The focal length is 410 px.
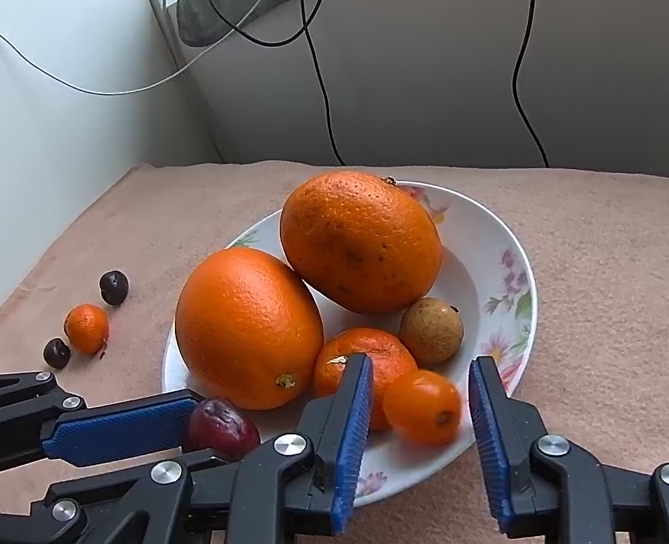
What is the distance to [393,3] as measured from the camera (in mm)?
331

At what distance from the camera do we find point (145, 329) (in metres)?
0.27

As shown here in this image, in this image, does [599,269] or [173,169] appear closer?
[599,269]

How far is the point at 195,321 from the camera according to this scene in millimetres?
160

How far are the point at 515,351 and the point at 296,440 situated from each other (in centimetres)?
8.9

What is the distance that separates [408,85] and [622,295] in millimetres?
313

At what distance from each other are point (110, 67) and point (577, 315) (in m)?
0.61

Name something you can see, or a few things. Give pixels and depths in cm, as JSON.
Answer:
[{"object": "small brown fruit", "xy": [431, 331], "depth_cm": 15.8}, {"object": "plate", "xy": [515, 269], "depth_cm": 16.0}, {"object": "mandarin", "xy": [390, 360], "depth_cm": 14.9}, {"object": "small orange fruit", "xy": [422, 406], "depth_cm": 12.2}]

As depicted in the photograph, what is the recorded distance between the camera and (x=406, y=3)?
0.33 metres

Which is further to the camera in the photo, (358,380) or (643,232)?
(643,232)

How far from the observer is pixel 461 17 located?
12.22 inches

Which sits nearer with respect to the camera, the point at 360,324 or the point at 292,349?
the point at 292,349

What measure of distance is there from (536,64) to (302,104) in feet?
0.92

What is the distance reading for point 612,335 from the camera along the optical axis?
15.0 cm

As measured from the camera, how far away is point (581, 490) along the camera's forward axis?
0.187 ft

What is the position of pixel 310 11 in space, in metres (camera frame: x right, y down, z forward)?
(-0.039, -0.278, 0.381)

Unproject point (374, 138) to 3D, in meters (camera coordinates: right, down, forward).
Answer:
(0.044, -0.155, 0.460)

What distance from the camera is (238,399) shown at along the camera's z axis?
15.9 centimetres
